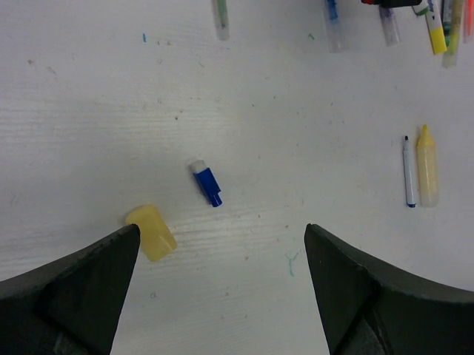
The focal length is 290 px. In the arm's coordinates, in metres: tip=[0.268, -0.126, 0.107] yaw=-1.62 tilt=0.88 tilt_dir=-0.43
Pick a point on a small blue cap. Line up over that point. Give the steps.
Small blue cap: pixel (206, 180)
Where the gripper would land: (181, 204)
Gap right in the image ~ 0.017 m
Gap up in the image ~ 0.020 m
Image right, in the arm's axes = (cos(yaw), sin(yaw)) = (cos(-1.62), sin(-1.62)) = (-0.049, -0.999)
Image up, in the arm's axes = (-sin(yaw), cos(yaw)) = (0.999, -0.049)
Move = gap right * image right + gap up * image up = 0.017 * (-0.049, -0.999) + 0.020 * (0.999, -0.049) = (0.019, -0.018) m
Goal = tip + move = (0.268, -0.126) + (0.019, -0.018) = (0.287, -0.144) m
Length of the move = sqrt(0.019**2 + (-0.018)**2) = 0.026 m
Lined up before moving (within 0.02 m)? 0.026 >= 0.02, so no
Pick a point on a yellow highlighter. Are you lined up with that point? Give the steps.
Yellow highlighter: pixel (158, 243)
Where the gripper would land: (181, 204)
Gap right in the image ~ -0.021 m
Gap up in the image ~ -0.027 m
Image right, in the arm's axes = (cos(yaw), sin(yaw)) = (cos(-1.62), sin(-1.62)) = (-0.049, -0.999)
Image up, in the arm's axes = (-sin(yaw), cos(yaw)) = (0.999, -0.049)
Move = gap right * image right + gap up * image up = -0.021 * (-0.049, -0.999) + (-0.027) * (0.999, -0.049) = (-0.026, 0.022) m
Goal = tip + move = (0.268, -0.126) + (-0.026, 0.022) = (0.242, -0.104) m
Length of the move = sqrt((-0.026)**2 + 0.022**2) = 0.034 m
Lined up (within 0.02 m)? 0.034 >= 0.02, so no
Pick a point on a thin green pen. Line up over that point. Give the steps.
Thin green pen: pixel (221, 14)
Where the gripper would land: (181, 204)
Gap right in the image ~ 0.033 m
Gap up in the image ~ 0.159 m
Image right, in the arm's axes = (cos(yaw), sin(yaw)) = (cos(-1.62), sin(-1.62)) = (-0.049, -0.999)
Image up, in the arm's axes = (-sin(yaw), cos(yaw)) = (0.999, -0.049)
Move = gap right * image right + gap up * image up = 0.033 * (-0.049, -0.999) + 0.159 * (0.999, -0.049) = (0.157, -0.041) m
Goal = tip + move = (0.268, -0.126) + (0.157, -0.041) = (0.425, -0.167) m
Length of the move = sqrt(0.157**2 + (-0.041)**2) = 0.162 m
Lined up before moving (within 0.02 m)? 0.162 >= 0.02, so no
